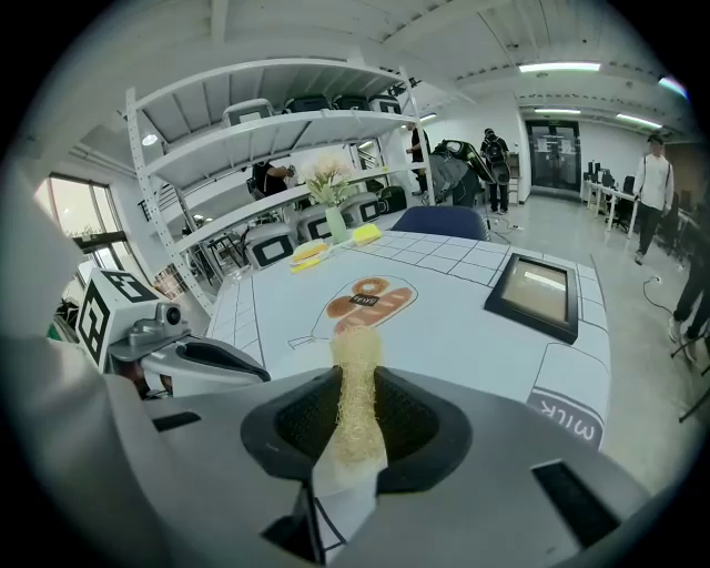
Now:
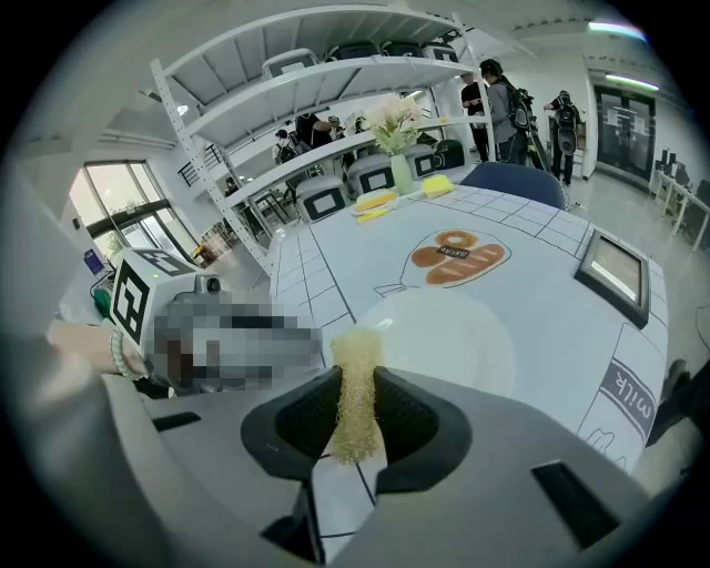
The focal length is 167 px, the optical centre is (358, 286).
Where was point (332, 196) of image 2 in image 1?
[280, 243]
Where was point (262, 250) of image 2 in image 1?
[210, 297]
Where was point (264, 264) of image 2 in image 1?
[211, 312]
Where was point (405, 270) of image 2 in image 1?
[318, 321]
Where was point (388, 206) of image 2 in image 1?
[321, 256]
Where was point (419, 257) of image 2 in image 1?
[333, 308]
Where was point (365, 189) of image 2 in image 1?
[313, 236]
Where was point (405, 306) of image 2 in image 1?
[307, 359]
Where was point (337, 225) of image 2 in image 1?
[274, 276]
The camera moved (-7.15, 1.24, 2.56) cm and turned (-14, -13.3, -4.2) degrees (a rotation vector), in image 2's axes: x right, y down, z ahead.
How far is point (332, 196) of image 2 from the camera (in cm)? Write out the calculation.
Same point in image 1: (280, 243)
Lens distortion: small
With the camera's turn undone = (280, 243) rotated by (14, 13.3, 4.2) degrees = (323, 196)
Shift in x = 323 - 332 = -9 px, too small to triangulate
Depth by eye ≈ 93.3 cm
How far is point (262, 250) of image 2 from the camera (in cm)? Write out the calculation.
Same point in image 1: (210, 297)
Lens distortion: too large to triangulate
Depth by eye ≈ 86.3 cm
